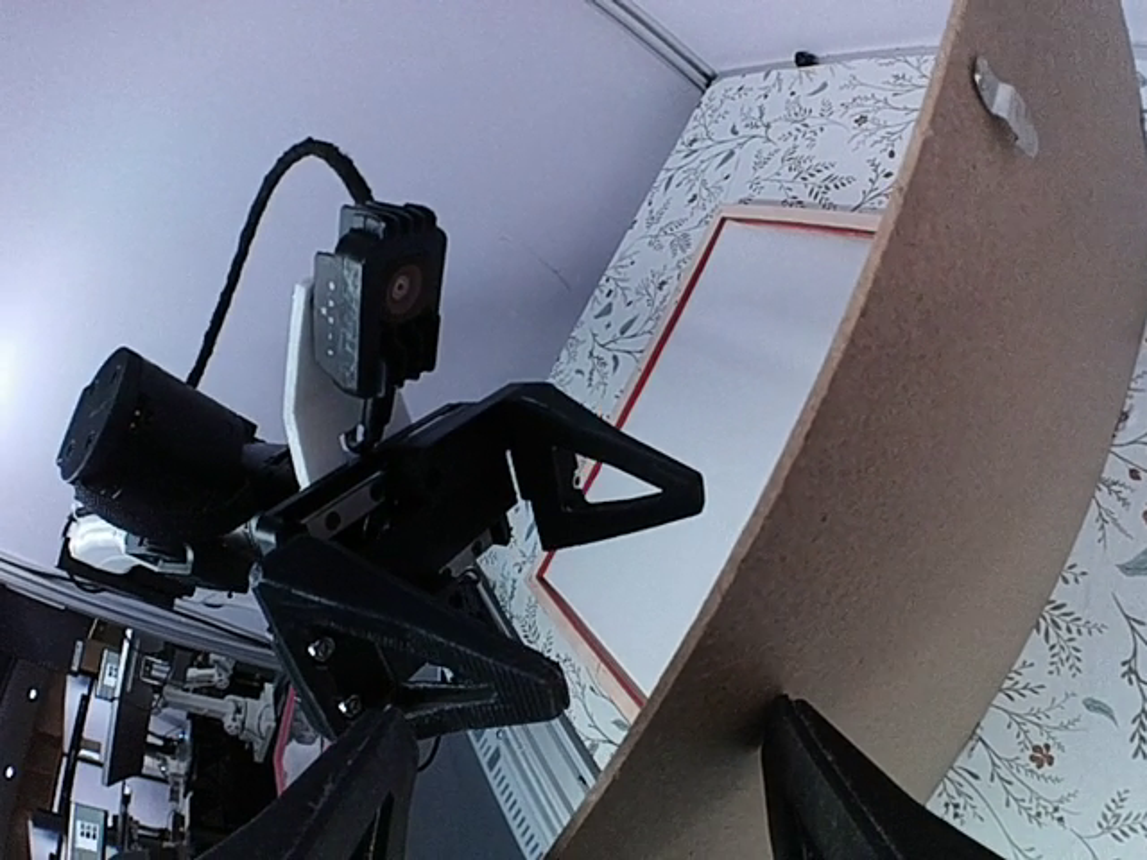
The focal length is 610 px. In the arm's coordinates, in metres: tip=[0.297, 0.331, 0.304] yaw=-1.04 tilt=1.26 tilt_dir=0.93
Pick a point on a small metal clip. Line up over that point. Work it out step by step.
Small metal clip: at (1000, 97)
Spot straight below the gripper: (1002, 724)
Error right in the picture ≈ 0.105 m
Error up in the picture ≈ 0.076 m
Picture right, in the arm's axes = (cos(yaw), sin(yaw)) = (cos(-1.04), sin(-1.04)) = (0.506, -0.862)
Picture up, in the arm's axes = (-sin(yaw), cos(yaw)) = (0.862, 0.506)
Move = error right × picture right + error up × picture up = 0.105 × (0.506, -0.862) + 0.076 × (0.862, 0.506) = (0.119, -0.052) m
Goal = tip + move = (0.297, 0.331) + (0.119, -0.052) = (0.416, 0.279) m
Length of the move = √(0.119² + (-0.052)²) = 0.130 m
Lined up before the move (within 0.02 m)? 0.130 ≥ 0.02, so no
